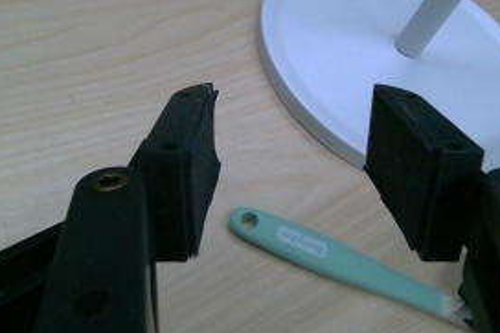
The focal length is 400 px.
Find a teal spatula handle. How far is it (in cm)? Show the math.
Location: (282, 236)
Opposite edges: (344, 282), (356, 253)
Size in the image = sqrt((356 - 344)**2 + (282 - 253)**2) = 31 px
Actual size ~ 1.4 cm
Depth = focal length * actual size / size in the image = 400 * 1.4 / 31 = 18.1 cm
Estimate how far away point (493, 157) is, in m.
0.24
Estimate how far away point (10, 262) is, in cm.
6.6
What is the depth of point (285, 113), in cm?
23.3
